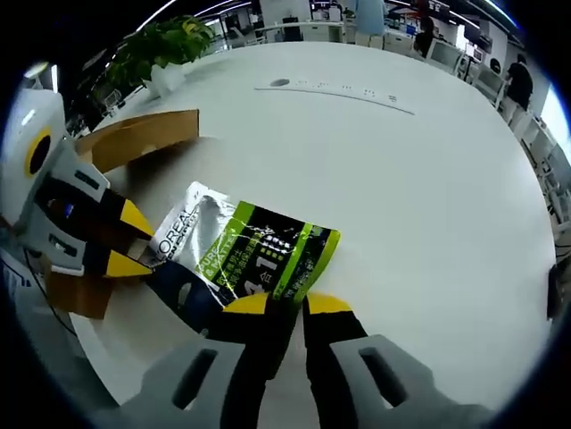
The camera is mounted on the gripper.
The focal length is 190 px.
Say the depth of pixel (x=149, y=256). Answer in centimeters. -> 15.2 cm
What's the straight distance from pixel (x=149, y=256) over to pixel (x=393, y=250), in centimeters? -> 22.6 cm
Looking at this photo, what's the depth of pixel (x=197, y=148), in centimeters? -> 22.9 cm
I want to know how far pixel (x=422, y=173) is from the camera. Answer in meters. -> 0.161 m
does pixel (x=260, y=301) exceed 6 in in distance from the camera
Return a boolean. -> false
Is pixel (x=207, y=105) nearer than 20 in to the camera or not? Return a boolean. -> true
